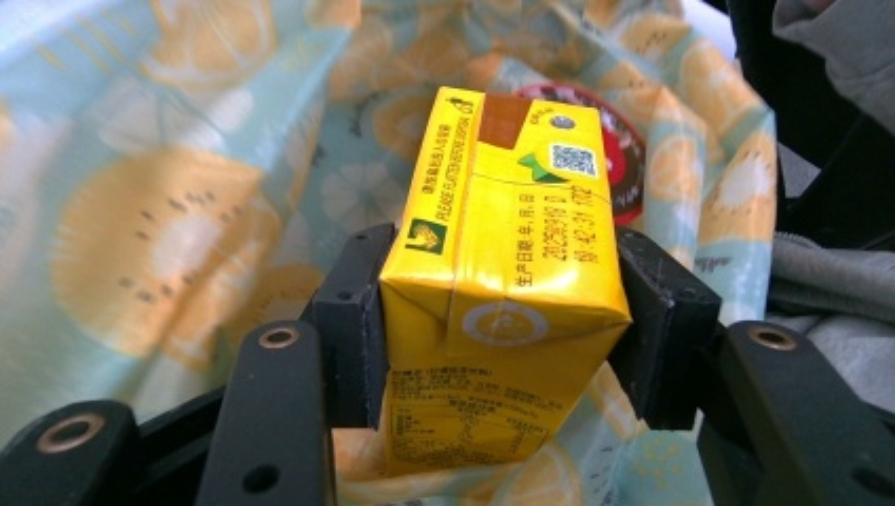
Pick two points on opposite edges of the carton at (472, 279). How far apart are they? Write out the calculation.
True span ~ 3.8 cm
Edge pixels: (380, 281), (619, 276)
Apparent span = sqrt((619 - 380)**2 + (281 - 276)**2) = 239 px
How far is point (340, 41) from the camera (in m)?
0.122
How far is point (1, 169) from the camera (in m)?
0.069
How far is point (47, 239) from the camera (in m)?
0.079
